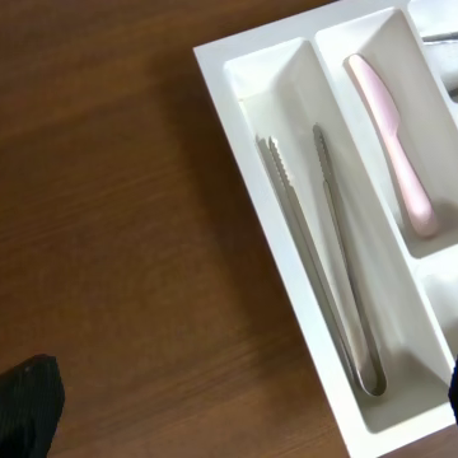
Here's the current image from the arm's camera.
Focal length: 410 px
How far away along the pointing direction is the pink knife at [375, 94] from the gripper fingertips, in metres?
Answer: About 0.317 metres along the axis.
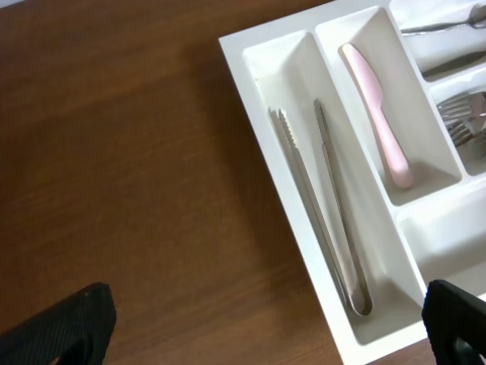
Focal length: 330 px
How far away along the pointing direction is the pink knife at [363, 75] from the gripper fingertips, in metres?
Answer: About 0.317 metres along the axis.
